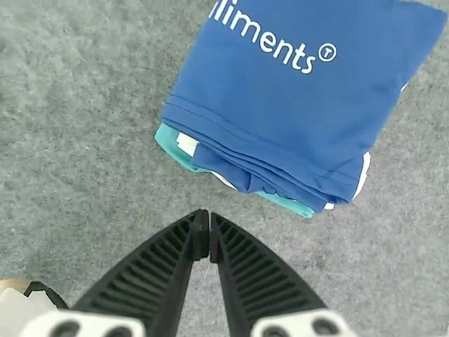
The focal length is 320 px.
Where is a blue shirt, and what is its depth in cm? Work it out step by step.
Pixel: (302, 112)
Endpoints: (200, 31), (383, 125)
Apparent size = sqrt((383 - 200)^2 + (125 - 31)^2) = 206 px
True size: about 14.5 cm
Depth = focal length * true size / apparent size = 320 * 14.5 / 206 = 22.5 cm
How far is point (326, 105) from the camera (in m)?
0.228
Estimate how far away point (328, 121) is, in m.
0.227
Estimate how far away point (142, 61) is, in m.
0.247
